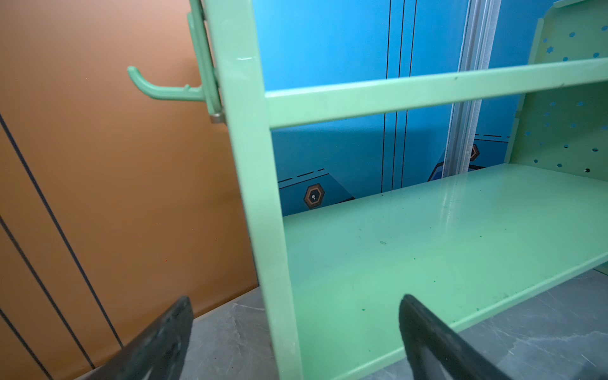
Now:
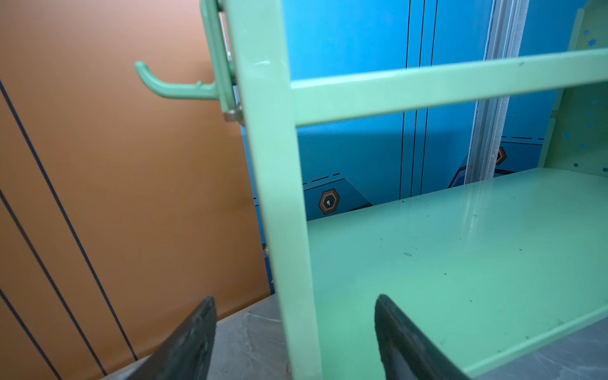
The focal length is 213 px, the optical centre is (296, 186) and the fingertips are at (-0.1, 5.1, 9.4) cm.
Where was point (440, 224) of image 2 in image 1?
[414, 215]
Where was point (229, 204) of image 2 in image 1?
[216, 199]
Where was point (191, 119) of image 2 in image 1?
[180, 117]
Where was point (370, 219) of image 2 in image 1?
[352, 212]
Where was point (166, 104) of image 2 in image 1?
[156, 104]
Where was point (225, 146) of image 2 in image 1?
[213, 143]
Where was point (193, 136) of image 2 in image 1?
[182, 134]
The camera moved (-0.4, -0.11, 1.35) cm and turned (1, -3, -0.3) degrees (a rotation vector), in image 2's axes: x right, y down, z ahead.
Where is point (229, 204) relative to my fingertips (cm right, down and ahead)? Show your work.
In image 1: (216, 199)
Lens distortion: small
Without the rotation = (216, 199) rotated by (-1, 3, 0.3) degrees = (228, 202)
Shift in y = 202 - 204 = -2 px, too small to triangulate
Estimated depth ≈ 30.8 cm
Right of the camera ≈ -9.7 cm
Down from the camera ≈ 2.4 cm
Offset = (right, down, depth) - fingertips = (-9.7, 2.4, 30.8) - (-0.1, 5.1, 9.4) = (-9.6, -2.7, 21.4) cm
Would closing now pinch that exact spot? no
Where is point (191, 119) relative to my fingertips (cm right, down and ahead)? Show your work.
In image 1: (180, 117)
Lens distortion: small
Without the rotation = (180, 117) rotated by (-1, 3, 0.3) degrees = (195, 122)
Shift in x = 195 - 191 = 4 px, too small to triangulate
Estimated depth ≈ 26.0 cm
Right of the camera ≈ -12.8 cm
Down from the camera ≈ -7.6 cm
Offset = (right, down, depth) - fingertips = (-12.8, -7.6, 26.0) - (-0.1, 5.1, 9.4) = (-12.7, -12.7, 16.6) cm
Would closing now pinch that exact spot? no
